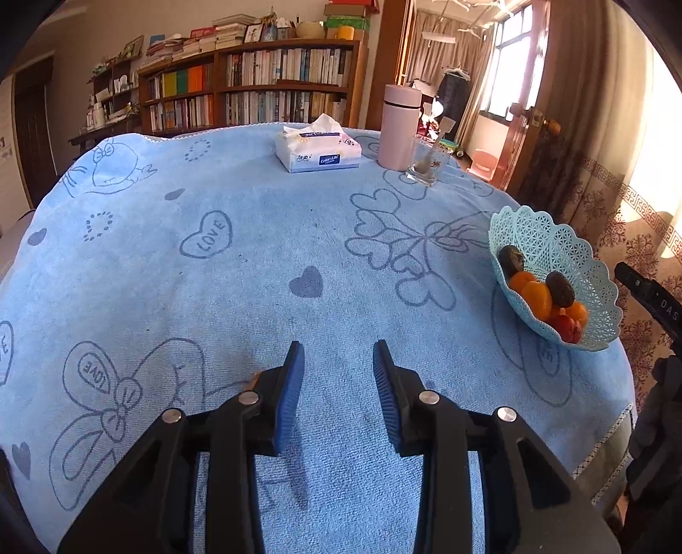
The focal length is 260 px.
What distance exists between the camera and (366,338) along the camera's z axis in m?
0.197

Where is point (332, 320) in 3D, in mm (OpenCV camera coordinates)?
(-5, 31, 205)

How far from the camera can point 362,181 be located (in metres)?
0.374

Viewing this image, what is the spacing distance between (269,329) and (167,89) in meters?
2.043

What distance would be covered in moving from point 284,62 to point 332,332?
1446 millimetres

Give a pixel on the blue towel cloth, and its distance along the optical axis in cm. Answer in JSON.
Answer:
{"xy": [256, 264], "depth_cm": 23.7}

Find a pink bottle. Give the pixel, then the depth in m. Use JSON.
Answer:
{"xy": [399, 128], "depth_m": 0.383}

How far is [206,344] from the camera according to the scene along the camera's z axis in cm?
17.2

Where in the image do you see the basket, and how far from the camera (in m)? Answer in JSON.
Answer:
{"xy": [554, 239], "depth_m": 0.275}

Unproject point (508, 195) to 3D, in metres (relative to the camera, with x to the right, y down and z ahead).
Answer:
(0.329, -0.165, 0.411)

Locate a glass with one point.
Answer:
(426,164)

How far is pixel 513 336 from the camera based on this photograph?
0.694 feet

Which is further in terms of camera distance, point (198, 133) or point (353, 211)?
point (198, 133)

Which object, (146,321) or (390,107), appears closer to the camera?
(146,321)

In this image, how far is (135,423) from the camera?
4.55 inches

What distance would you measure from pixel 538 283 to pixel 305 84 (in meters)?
1.355

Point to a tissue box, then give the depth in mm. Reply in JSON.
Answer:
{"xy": [318, 151], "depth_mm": 367}

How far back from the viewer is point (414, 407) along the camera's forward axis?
0.073 m

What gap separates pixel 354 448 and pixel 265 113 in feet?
5.105

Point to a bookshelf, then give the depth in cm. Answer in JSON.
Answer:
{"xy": [256, 85], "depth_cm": 108.6}

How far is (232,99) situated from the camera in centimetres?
117.5

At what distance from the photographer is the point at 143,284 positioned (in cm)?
19.7

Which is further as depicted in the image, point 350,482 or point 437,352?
point 437,352
